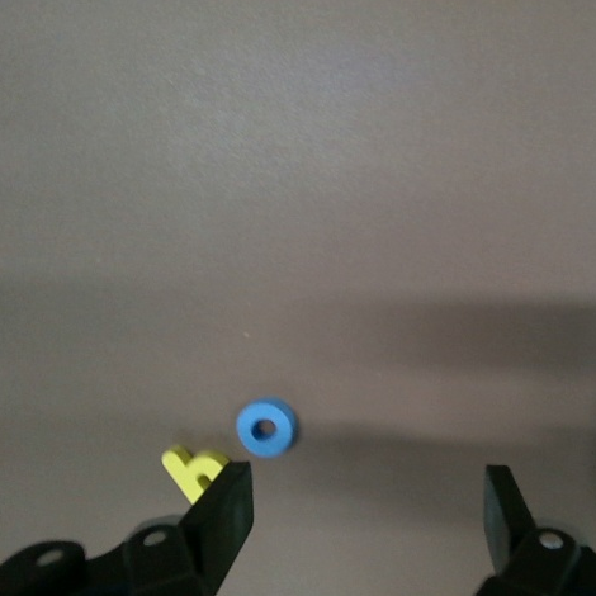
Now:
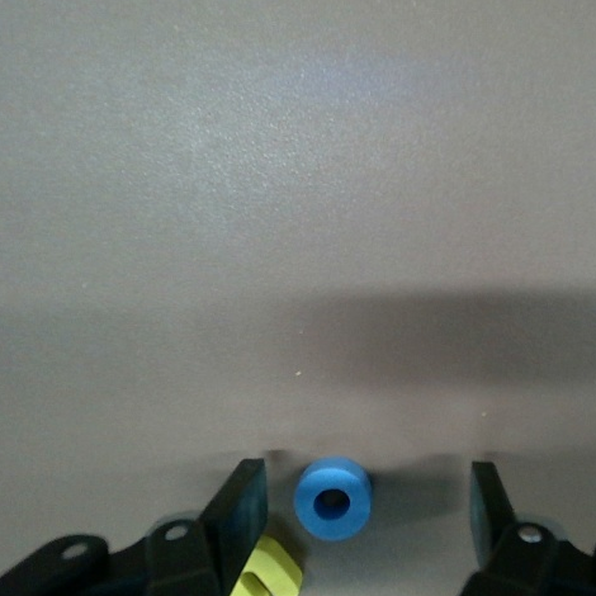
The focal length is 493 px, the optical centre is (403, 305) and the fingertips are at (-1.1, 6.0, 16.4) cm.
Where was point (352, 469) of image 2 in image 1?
[282, 407]
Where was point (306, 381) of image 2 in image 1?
[253, 341]
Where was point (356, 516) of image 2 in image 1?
[280, 441]
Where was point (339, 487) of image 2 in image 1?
[270, 418]
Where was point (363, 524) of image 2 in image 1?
[285, 447]
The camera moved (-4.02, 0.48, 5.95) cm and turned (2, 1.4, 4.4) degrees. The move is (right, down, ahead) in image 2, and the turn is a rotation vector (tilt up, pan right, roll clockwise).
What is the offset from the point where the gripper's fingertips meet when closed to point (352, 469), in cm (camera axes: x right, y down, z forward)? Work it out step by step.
In image 1: (282, 407)
Lens distortion: small
Corrected for the turn = (282, 407) rotated by (-2, -1.4, -4.4) degrees = (277, 435)
Shift in x = 277 - 352 = -75 px
Pixels from centre = 277 - 403 = -126 px
Depth = (focal length * move right - pixels from centre * move ahead) / shift = (493 * (-4.02) - (-126) * 5.95) / (-75) = (-1981.86 - (-749.7)) / (-75) = -1232.16 / (-75) = 16.4 cm
Right of the camera = (x - centre x) * depth / focal length = (352 - 403) * 16.4 / 493 = -1.7 cm
Down from the camera = (y - centre y) * depth / focal length = (469 - 305) * 16.4 / 493 = 5.5 cm
From the fingertips = (right, down, depth) - fingertips = (-1.7, 5.5, 16.4) - (-1.1, 6.0, 16.4) = (-0.6, -0.5, 0.0) cm
If I closed now, would that point be between the fingertips? yes
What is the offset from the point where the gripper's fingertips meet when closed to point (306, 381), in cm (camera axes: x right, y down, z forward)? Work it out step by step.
In image 1: (253, 341)
Lens distortion: small
Corrected for the turn = (253, 341) rotated by (-2, -1.4, -4.4) degrees = (243, 371)
Shift in x = 243 - 306 = -63 px
Pixels from centre = 243 - 403 = -160 px
Depth = (focal length * move right - pixels from centre * move ahead) / shift = (493 * (-4.02) - (-160) * 5.95) / (-63) = (-1981.86 - (-952)) / (-63) = -1029.86 / (-63) = 16.3 cm
Right of the camera = (x - centre x) * depth / focal length = (306 - 403) * 16.3 / 493 = -3.2 cm
Down from the camera = (y - centre y) * depth / focal length = (381 - 305) * 16.3 / 493 = 2.5 cm
From the fingertips = (right, down, depth) - fingertips = (-3.2, 2.5, 16.3) - (-1.1, 6.0, 16.4) = (-2.1, -3.5, -0.1) cm
If I closed now, would that point be between the fingertips? no
